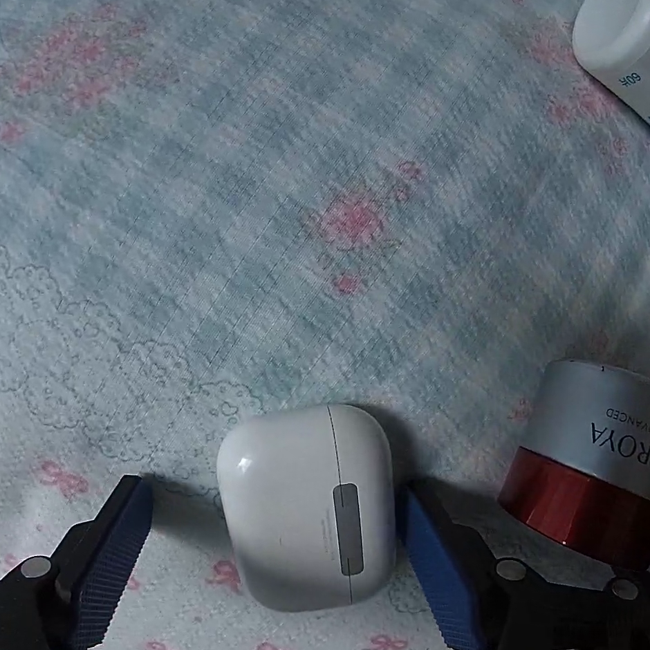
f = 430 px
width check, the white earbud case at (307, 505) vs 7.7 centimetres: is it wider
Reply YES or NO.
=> NO
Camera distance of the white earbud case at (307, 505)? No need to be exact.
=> Approximately 10 centimetres.
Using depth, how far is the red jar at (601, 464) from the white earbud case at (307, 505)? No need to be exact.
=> Approximately 7 centimetres.
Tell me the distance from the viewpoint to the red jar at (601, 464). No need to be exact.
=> I'd say 7 centimetres.
